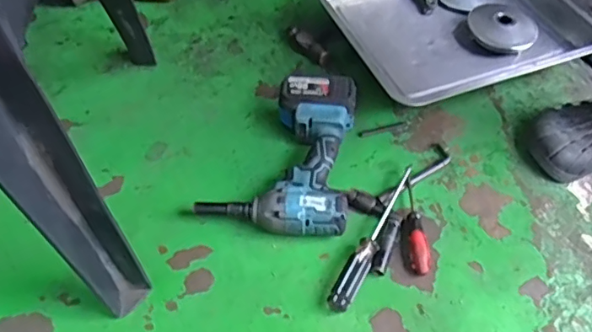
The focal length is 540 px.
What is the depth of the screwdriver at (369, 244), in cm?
71.6
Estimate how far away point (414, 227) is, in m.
0.710
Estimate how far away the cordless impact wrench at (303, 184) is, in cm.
77.2
